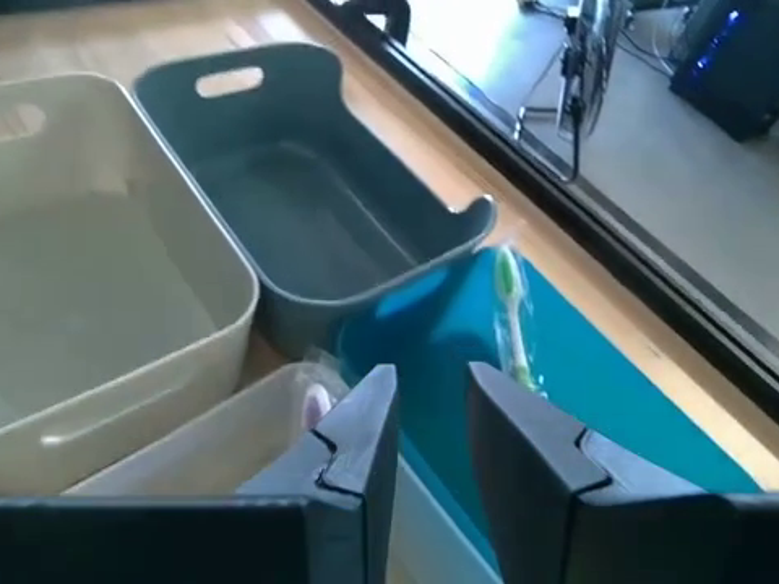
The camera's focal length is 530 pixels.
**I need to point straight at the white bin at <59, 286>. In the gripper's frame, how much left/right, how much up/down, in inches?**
left: 7.7 inches, down: 1.8 inches

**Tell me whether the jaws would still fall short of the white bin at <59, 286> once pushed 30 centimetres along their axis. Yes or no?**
no

